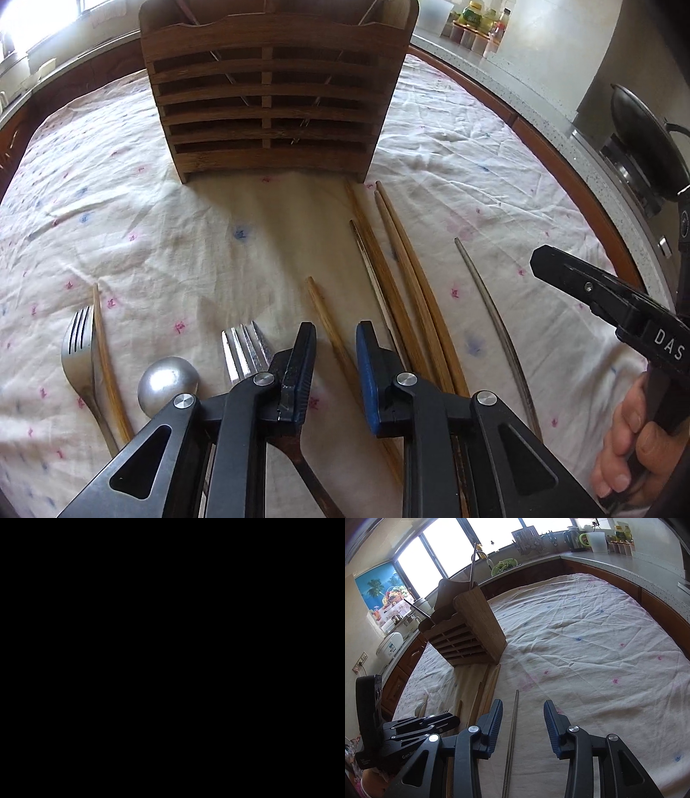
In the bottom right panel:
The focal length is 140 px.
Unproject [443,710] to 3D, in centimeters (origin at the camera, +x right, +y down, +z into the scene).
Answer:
(-14.3, 9.7, 22.3)

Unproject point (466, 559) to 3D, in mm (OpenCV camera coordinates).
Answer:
(-727, -1397, 1470)

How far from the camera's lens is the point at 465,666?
0.947 feet

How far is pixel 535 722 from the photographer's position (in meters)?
0.145

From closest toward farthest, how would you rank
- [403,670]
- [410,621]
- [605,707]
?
1. [605,707]
2. [403,670]
3. [410,621]

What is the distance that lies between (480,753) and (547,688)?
12.6cm

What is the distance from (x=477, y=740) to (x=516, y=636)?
23.5 centimetres

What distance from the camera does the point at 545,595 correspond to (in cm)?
38.4

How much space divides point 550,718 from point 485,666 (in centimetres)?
18.9

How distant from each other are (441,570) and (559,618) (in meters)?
2.156

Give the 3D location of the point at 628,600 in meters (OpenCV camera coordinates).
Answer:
(0.257, -0.143, 0.221)

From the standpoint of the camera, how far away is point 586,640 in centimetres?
19.7

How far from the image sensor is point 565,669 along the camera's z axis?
7.05 inches

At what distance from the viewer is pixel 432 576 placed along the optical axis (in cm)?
156.3

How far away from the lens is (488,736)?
0.070 meters

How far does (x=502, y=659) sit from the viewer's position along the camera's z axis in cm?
25.3

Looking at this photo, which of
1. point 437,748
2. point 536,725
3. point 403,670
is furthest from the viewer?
point 403,670

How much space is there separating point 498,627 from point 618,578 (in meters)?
0.420

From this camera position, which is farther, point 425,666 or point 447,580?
point 425,666

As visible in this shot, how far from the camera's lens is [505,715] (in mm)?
168

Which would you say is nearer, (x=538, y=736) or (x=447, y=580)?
(x=538, y=736)

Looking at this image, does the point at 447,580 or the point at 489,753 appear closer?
the point at 489,753

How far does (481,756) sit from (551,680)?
5.33 inches
